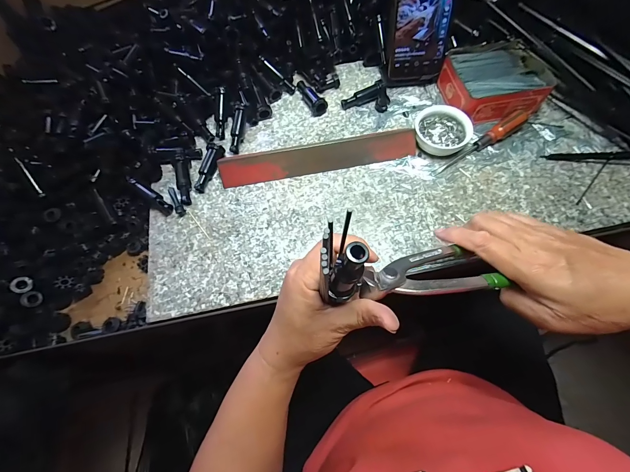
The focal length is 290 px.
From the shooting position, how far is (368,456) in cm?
27.5

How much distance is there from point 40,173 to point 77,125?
0.08 metres

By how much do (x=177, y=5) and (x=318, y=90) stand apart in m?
0.26

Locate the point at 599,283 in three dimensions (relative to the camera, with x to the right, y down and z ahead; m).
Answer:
(0.199, 0.033, 0.207)

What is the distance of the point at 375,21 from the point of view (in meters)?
0.44

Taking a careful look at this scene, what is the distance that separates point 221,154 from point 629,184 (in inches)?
21.03

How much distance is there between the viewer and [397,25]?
0.39 metres

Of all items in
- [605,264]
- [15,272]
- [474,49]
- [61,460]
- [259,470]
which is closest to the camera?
[605,264]

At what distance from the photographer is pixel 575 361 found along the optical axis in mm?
1129

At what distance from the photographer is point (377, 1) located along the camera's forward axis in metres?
0.45

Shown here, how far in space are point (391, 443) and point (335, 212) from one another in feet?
0.80

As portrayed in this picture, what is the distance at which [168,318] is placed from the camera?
0.33 metres

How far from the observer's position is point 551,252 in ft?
0.73

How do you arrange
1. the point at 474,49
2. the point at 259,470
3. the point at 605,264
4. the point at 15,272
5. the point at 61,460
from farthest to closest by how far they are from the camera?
the point at 61,460 → the point at 474,49 → the point at 15,272 → the point at 259,470 → the point at 605,264

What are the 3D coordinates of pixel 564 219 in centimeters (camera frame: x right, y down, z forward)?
(30.2, -2.1, 35.6)

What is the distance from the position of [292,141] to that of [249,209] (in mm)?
121

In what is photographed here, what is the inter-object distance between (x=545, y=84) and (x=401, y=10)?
0.22 m

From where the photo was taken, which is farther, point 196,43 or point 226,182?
point 196,43

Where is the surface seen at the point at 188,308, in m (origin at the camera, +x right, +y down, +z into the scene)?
(-0.141, 0.079, 0.329)

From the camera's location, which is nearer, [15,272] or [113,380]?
[15,272]

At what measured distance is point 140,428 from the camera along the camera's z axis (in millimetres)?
997

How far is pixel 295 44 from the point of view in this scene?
46.1 cm

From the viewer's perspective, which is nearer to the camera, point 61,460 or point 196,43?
point 196,43
